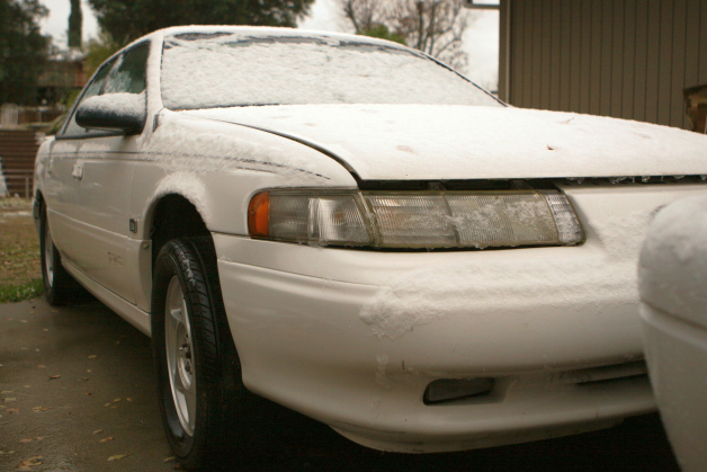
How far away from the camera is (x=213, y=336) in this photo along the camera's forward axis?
80.7 inches

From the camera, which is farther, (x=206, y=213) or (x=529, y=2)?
(x=529, y=2)

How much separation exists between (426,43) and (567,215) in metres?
36.2

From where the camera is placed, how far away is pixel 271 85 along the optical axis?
9.51ft

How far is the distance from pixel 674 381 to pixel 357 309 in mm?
695

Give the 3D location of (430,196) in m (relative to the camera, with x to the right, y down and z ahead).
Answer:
(0.19, -0.10, 1.75)

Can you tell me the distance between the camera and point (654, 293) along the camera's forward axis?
1.14 metres

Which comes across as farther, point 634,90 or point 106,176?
point 634,90

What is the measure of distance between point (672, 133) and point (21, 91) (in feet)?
139

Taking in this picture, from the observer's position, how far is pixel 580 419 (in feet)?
5.56

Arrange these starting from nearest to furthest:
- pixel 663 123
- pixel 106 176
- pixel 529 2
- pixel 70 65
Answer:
1. pixel 106 176
2. pixel 663 123
3. pixel 529 2
4. pixel 70 65

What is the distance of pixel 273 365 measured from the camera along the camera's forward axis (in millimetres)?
1836

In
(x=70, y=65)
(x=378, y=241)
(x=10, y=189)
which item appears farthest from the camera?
(x=70, y=65)

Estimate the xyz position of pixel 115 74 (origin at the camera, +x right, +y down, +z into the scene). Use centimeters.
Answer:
(-125, -84, 377)

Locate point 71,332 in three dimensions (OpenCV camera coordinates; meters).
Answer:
(-1.66, 0.57, 4.22)

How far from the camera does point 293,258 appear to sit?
175 centimetres

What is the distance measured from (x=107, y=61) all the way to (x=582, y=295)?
3.33m

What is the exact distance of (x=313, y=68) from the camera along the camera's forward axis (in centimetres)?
309

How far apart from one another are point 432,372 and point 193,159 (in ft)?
3.56

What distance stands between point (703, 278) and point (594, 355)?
2.09ft

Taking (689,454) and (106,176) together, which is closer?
(689,454)

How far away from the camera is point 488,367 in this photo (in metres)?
1.59

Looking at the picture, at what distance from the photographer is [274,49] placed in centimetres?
319
